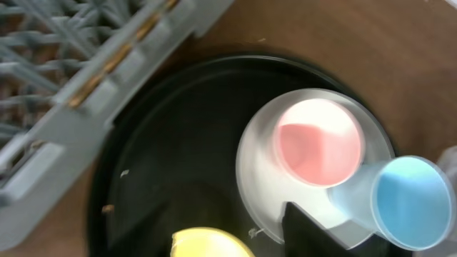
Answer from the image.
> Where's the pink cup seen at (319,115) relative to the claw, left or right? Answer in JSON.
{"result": "right"}
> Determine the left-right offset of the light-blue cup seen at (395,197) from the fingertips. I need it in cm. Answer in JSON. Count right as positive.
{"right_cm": 18.1}
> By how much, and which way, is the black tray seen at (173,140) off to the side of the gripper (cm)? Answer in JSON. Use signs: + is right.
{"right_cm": -6.4}
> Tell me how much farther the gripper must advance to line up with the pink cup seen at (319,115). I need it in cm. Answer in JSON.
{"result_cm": 12.8}
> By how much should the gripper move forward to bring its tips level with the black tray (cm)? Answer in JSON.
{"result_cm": 17.3}
